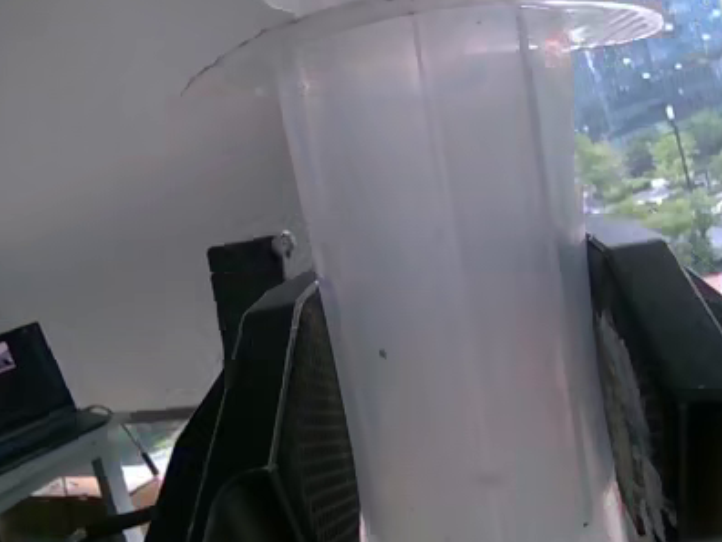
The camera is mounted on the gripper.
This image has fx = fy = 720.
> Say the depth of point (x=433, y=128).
about 0.08m
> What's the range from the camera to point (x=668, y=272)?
about 0.08m
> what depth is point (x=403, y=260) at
about 0.08m
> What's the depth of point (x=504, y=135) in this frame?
about 0.08m
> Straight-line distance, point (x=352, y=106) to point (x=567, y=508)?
about 0.05m
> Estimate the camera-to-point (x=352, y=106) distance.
about 0.08m
